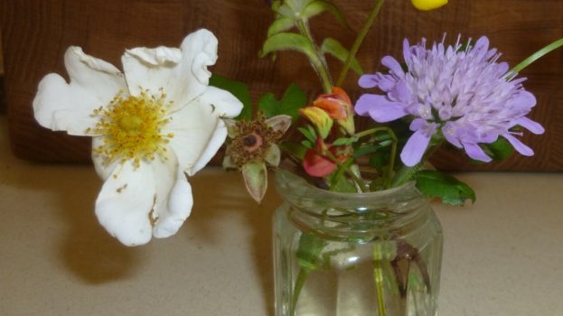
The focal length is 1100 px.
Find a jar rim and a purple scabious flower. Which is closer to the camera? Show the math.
Jar rim: at (311, 191), depth ≈ 29.4 cm
Purple scabious flower: at (451, 98), depth ≈ 26.1 cm
Depths: 26.1 < 29.4
Closer to the camera: purple scabious flower
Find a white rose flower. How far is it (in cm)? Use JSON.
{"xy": [143, 128], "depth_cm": 27.6}
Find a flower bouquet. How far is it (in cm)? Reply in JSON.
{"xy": [318, 143], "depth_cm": 27.0}
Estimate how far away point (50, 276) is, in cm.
36.8
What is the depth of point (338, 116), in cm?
26.6
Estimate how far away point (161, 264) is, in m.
0.379
